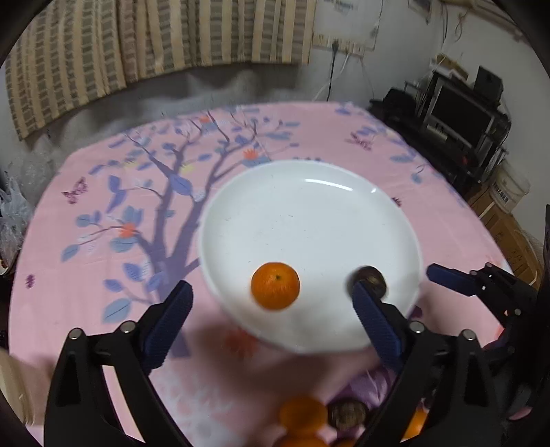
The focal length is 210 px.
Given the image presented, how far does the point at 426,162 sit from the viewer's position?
1.317ft

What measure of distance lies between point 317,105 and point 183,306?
61.8 cm

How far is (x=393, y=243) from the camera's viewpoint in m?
0.242

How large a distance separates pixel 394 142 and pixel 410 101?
2.489 ft

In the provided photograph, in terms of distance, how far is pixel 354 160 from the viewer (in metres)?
0.374

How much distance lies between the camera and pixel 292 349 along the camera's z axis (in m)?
0.142

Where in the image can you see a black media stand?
(457, 120)

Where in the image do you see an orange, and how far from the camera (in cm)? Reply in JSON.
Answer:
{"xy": [275, 285], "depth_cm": 17.3}

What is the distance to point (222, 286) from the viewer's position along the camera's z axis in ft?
0.587

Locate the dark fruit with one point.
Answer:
(370, 276)

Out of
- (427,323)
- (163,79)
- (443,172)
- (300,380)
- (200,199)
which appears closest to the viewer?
(300,380)

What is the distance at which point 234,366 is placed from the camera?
15.6 centimetres

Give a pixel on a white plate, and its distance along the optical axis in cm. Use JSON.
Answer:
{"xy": [309, 192], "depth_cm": 29.2}

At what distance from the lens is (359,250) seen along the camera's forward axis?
0.795 feet

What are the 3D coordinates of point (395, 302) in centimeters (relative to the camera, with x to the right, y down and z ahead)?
(13.0, 8.0, 18.5)

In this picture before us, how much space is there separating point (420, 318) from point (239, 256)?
0.228m

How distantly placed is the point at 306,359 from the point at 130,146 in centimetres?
48.8

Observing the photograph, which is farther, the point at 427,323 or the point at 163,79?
the point at 163,79

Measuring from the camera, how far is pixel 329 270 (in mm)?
224

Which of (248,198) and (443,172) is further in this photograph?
(443,172)

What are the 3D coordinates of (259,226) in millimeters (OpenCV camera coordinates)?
(-15, 0, 255)
